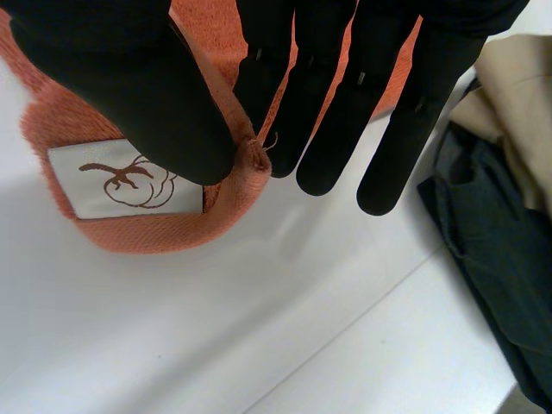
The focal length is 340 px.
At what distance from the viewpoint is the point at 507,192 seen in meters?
0.205

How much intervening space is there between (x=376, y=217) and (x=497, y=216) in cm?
7.1

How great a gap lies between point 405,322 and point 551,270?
3.70 inches

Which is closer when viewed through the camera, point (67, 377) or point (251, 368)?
point (67, 377)

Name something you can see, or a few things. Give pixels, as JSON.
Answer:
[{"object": "white label", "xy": [120, 181]}]

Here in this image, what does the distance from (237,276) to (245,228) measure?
2.6cm

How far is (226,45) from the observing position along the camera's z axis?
198mm

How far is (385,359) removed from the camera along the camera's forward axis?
21.5 cm

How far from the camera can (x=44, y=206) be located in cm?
15.0

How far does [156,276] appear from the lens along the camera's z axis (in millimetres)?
165

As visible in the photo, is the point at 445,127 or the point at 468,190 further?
the point at 445,127

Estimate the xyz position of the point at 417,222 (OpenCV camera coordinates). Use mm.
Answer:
(105, 13, 247)

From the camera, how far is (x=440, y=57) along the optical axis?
0.364ft

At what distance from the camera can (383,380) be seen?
212 mm

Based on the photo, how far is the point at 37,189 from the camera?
0.492 ft

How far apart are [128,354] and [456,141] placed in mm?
237

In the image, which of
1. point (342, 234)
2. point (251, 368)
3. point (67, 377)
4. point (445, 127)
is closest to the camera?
point (67, 377)

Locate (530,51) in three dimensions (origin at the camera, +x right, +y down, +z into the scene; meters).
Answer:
(0.157, -0.094, 0.206)
